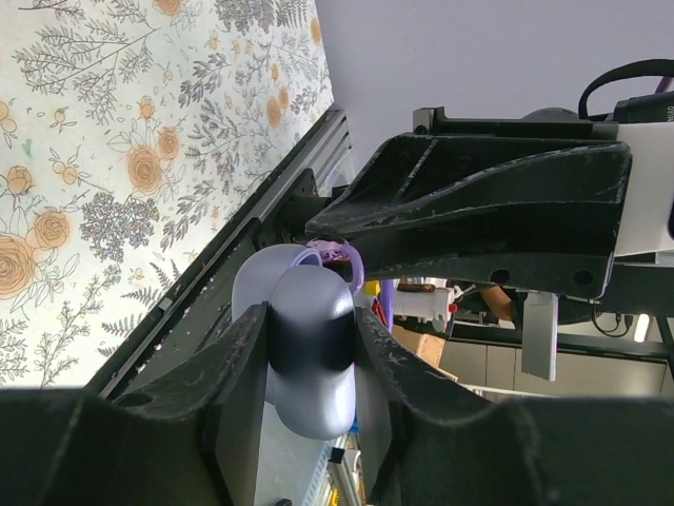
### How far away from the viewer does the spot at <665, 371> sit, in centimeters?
About 453.3 centimeters.

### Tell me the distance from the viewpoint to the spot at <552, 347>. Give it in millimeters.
It's 1071 millimeters away.

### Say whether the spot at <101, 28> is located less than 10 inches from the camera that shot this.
No.

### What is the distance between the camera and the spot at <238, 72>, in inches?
Around 20.9 inches.

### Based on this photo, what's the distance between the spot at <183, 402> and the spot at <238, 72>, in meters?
I get 0.525 meters.

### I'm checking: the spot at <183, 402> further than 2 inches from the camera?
Yes.

